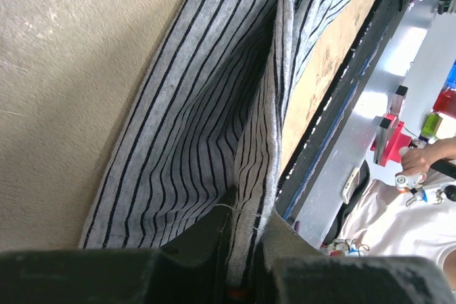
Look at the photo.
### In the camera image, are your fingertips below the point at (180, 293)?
No.

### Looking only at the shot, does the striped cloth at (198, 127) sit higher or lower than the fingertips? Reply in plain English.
The striped cloth at (198, 127) is higher in the shot.

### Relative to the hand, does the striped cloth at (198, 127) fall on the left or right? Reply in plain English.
left

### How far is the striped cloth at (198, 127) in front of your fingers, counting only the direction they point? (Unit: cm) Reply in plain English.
Roughly 2.3 cm.

